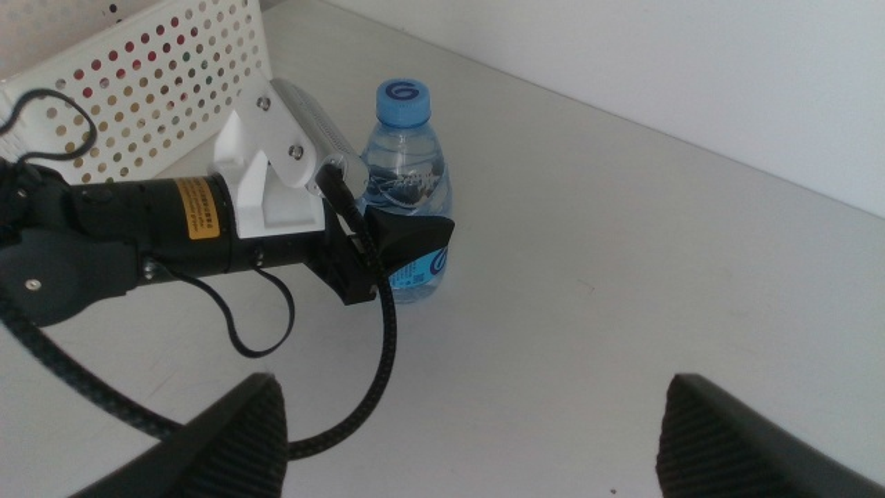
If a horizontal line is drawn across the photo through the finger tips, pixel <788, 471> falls below it.
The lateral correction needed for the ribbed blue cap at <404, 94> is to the left.
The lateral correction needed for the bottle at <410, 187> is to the left.
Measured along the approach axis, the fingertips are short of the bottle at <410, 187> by 26.3 cm.
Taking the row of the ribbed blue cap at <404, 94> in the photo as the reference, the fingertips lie below it.
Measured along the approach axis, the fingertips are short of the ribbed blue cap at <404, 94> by 26.7 cm.
